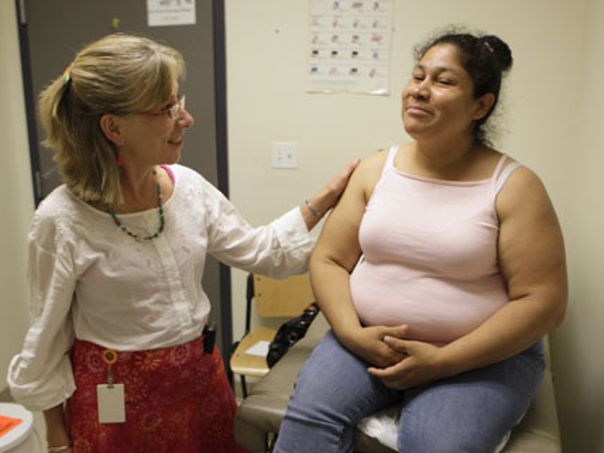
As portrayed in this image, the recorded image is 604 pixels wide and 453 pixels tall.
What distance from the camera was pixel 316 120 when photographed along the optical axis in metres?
2.26

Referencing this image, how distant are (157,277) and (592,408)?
4.83 feet

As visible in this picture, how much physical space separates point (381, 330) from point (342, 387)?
0.15 metres

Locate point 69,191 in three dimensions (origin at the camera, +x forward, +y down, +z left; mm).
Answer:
(1056, -76, 498)

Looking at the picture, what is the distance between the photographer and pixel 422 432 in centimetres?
98

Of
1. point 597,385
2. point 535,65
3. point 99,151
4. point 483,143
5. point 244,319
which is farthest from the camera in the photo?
point 244,319

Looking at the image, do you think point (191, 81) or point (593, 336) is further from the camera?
point (191, 81)

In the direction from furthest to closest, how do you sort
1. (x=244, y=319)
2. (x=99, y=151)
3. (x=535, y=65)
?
(x=244, y=319) → (x=535, y=65) → (x=99, y=151)

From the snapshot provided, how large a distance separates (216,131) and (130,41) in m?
1.31

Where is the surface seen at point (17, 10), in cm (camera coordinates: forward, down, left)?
(236, -104, 137)

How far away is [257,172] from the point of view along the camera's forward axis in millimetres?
2353

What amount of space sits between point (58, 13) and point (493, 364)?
7.84 feet

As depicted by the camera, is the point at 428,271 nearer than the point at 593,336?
Yes

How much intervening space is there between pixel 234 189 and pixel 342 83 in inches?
27.5

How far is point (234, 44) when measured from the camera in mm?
2245

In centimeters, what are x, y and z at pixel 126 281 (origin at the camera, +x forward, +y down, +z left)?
(109, 12, 39)

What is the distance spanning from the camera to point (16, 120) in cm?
249

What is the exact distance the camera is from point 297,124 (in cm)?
228

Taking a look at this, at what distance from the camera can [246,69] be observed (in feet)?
7.40

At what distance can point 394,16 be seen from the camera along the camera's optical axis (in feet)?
6.96

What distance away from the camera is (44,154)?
2513 mm

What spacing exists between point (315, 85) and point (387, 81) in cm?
32

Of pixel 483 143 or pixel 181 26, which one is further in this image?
pixel 181 26
